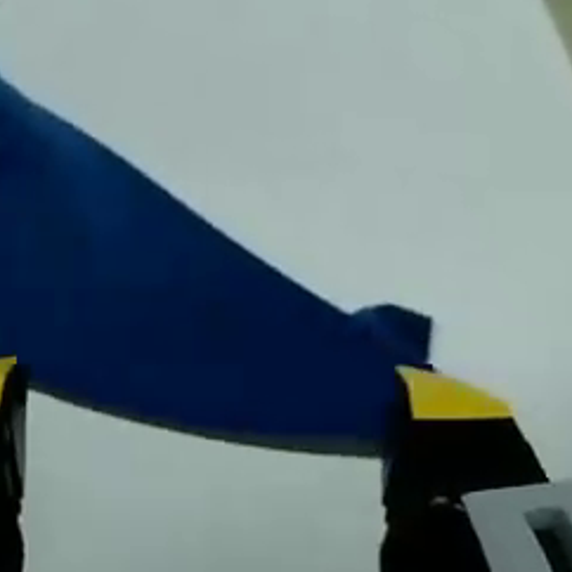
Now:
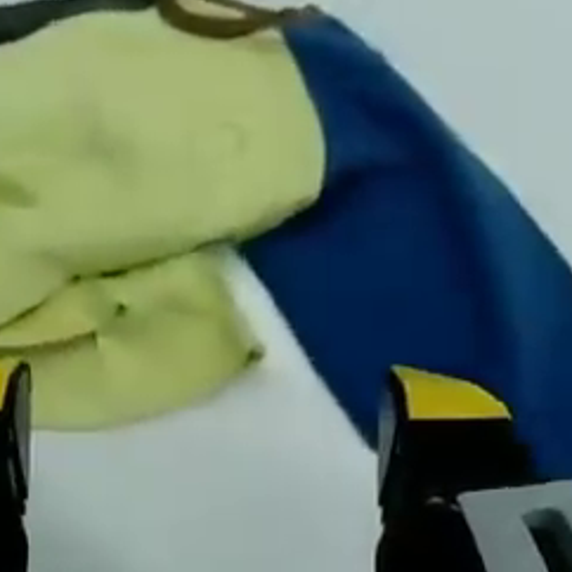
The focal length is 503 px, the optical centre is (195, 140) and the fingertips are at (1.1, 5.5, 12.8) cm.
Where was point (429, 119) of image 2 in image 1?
[23, 108]
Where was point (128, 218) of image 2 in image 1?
out of view
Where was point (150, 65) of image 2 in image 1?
out of view
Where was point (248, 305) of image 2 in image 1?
out of view
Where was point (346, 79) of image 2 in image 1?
out of view
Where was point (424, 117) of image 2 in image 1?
[19, 107]
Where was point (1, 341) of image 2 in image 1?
out of view
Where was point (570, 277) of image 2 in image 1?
[164, 195]
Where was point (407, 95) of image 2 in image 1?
[6, 93]
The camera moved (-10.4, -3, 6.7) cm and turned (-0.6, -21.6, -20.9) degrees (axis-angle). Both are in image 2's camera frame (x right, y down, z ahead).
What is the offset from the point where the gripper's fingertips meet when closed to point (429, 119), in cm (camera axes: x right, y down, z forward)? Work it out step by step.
Same point in image 1: (23, 108)
Lens distortion: too large to triangulate
Depth by eye ~ 24.6 cm
Right of the camera ~ 12.4 cm
Down from the camera ~ -1.1 cm
Offset = (right, down, depth) - fingertips = (12.4, -1.1, 24.6) - (1.1, 5.5, 12.8) = (11.3, -6.6, 11.8) cm
Is that point where the fingertips would close? no
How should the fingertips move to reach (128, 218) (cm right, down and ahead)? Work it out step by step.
Same point in image 1: out of view, so can't triangulate
Depth by eye ~ 24.4 cm
Right of the camera = (x - centre x) * depth / focal length = (128 - 195) * 24.4 / 503 = -3.3 cm
Down from the camera = (y - centre y) * depth / focal length = (218 - 140) * 24.4 / 503 = 3.8 cm
Offset = (right, down, depth) - fingertips = (-3.3, 3.8, 24.4) - (1.1, 5.5, 12.8) = (-4.4, -1.7, 11.6) cm
Is that point where the fingertips would close? no
